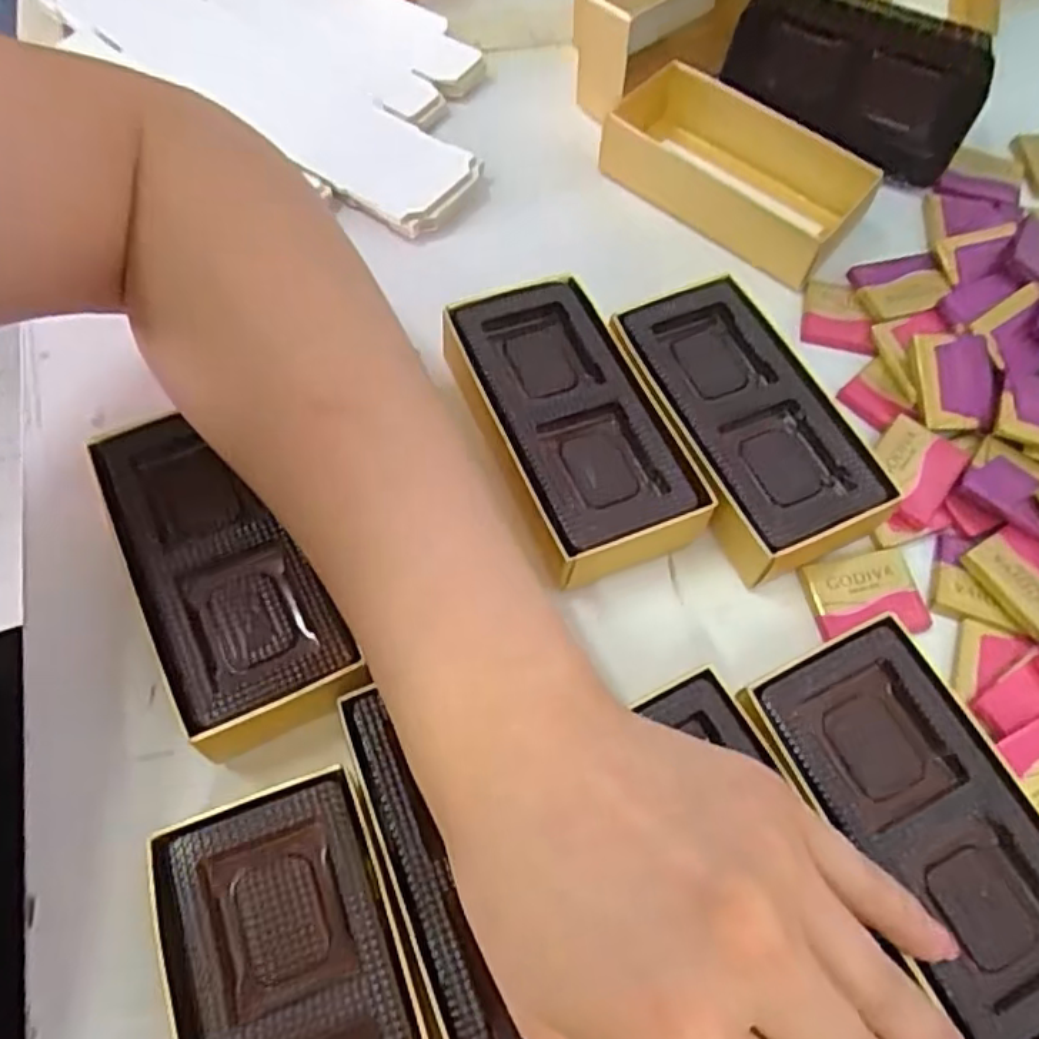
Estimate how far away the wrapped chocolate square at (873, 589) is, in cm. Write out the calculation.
Edges: (805, 595), (920, 595)
Real size ~ 4.2 cm
Size in the image = 920 - 805 = 115 px
Focal length ~ 830 px
Depth = focal length * real size / size in the image = 830 * 4.2 / 115 = 30.3 cm
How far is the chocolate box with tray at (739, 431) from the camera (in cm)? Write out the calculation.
Edges: (693, 286), (826, 552)
Real size ~ 11.1 cm
Size in the image = sqrt((826 - 693)**2 + (552 - 286)**2) = 297 px
Depth = focal length * real size / size in the image = 830 * 11.1 / 297 = 31.0 cm
